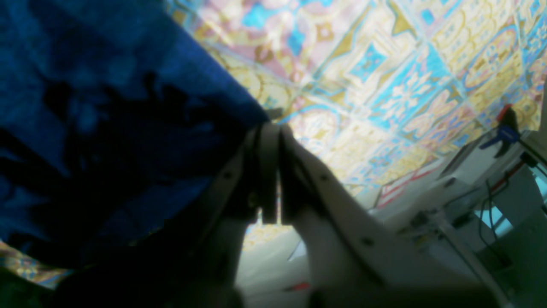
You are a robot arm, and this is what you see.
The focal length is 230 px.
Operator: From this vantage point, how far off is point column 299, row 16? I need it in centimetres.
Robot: I'd estimate 14.0 cm.
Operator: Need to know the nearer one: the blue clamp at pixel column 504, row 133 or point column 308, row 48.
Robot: Point column 308, row 48, I think.
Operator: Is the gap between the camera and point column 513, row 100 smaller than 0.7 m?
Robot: Yes
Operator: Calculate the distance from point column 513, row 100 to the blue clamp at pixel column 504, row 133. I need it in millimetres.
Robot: My estimate is 71 mm.
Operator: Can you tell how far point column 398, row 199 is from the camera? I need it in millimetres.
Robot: 543 mm from the camera.
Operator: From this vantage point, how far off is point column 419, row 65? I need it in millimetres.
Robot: Approximately 223 mm.
